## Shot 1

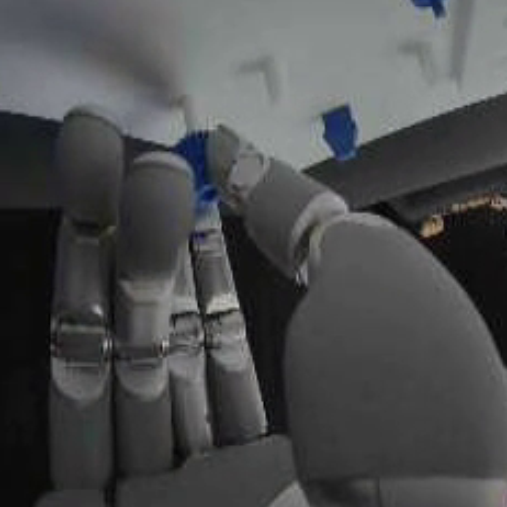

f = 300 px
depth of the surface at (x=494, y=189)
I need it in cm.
101.0 cm
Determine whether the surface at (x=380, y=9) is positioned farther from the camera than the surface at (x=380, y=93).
no
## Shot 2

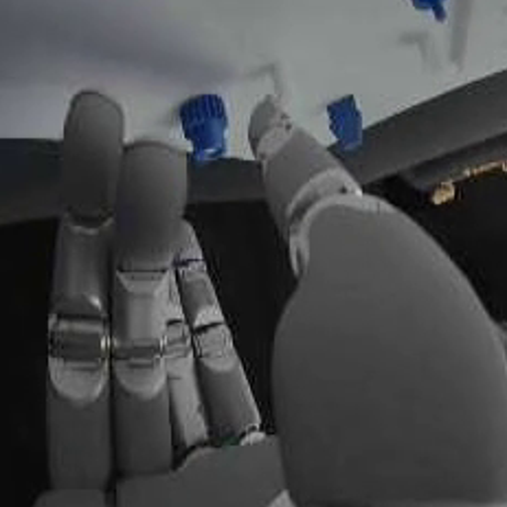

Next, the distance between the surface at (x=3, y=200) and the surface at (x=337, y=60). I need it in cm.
20.2 cm
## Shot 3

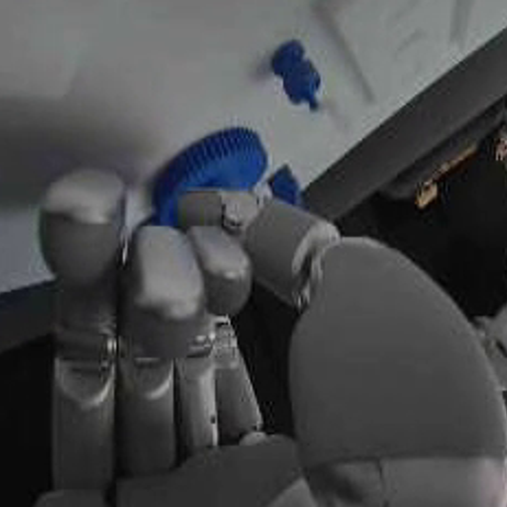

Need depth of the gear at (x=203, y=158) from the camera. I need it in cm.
12.2 cm
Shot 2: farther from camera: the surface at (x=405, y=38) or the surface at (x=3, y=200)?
the surface at (x=3, y=200)
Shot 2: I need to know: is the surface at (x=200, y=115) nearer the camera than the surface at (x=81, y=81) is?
no
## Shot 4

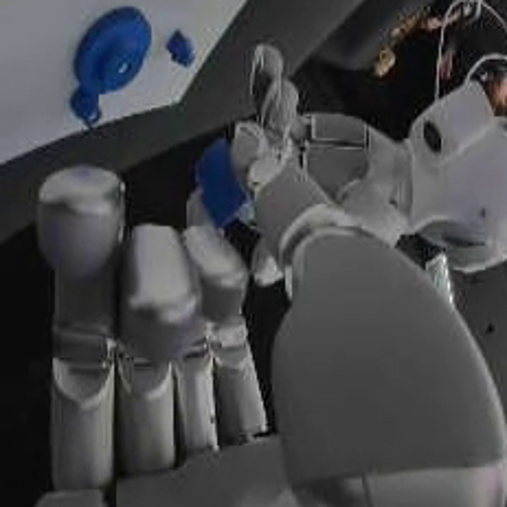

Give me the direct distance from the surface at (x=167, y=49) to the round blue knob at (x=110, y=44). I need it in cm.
8.0 cm
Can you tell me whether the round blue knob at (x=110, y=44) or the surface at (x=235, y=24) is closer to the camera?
the round blue knob at (x=110, y=44)
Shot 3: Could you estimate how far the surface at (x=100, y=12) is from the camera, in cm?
5.4 cm
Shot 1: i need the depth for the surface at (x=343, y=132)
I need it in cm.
16.3 cm
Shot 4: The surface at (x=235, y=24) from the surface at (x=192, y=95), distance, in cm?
10.7 cm
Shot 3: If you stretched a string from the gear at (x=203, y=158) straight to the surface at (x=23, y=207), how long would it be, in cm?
7.3 cm
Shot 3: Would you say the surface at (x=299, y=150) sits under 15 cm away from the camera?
no
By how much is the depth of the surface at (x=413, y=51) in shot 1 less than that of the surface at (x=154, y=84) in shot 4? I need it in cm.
15.6 cm
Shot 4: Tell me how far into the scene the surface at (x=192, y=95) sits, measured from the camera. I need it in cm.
38.0 cm
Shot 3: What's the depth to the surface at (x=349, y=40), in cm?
10.0 cm
